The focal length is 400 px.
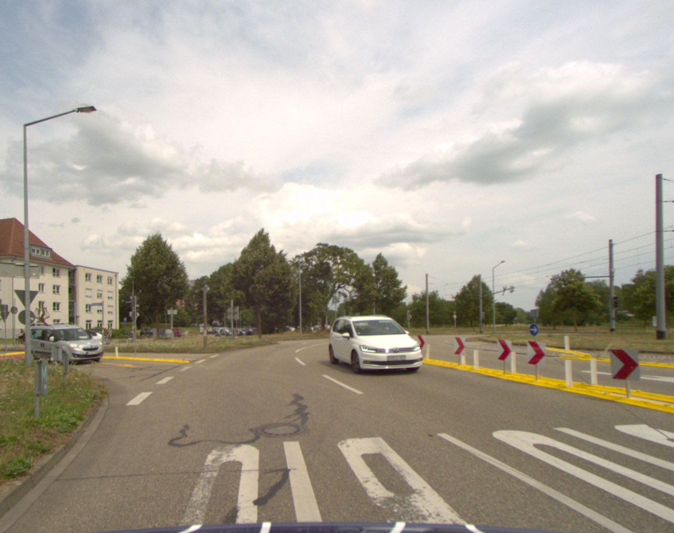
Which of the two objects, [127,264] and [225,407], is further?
[127,264]

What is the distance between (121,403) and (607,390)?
9.60 m

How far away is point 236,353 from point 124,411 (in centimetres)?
1407

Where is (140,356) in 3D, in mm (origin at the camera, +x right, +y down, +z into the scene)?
(-10805, 4801, 19702)

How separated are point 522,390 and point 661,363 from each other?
559cm

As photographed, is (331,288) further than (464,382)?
Yes

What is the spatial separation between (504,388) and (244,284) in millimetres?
35529

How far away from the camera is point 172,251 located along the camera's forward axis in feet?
137

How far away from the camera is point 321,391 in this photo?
27.8 feet

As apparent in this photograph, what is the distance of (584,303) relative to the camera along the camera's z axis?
65.4 m

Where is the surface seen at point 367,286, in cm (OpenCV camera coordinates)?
(346, 282, 5368)

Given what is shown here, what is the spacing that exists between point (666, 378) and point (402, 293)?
46.0 meters

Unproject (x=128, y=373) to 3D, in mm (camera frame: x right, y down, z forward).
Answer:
(-7541, 3777, 12840)

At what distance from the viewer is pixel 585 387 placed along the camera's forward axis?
851 centimetres

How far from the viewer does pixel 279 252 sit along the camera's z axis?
43.0m

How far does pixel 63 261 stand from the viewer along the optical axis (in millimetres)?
57171

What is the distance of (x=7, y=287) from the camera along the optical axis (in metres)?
47.6

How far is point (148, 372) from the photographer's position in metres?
13.2

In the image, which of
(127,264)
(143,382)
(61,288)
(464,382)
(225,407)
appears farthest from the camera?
(61,288)

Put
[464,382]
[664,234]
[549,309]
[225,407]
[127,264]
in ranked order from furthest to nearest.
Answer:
[549,309] → [127,264] → [664,234] → [464,382] → [225,407]

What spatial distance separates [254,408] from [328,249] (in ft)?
172

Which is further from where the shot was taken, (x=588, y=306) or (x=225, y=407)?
(x=588, y=306)

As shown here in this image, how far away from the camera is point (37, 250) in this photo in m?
52.9
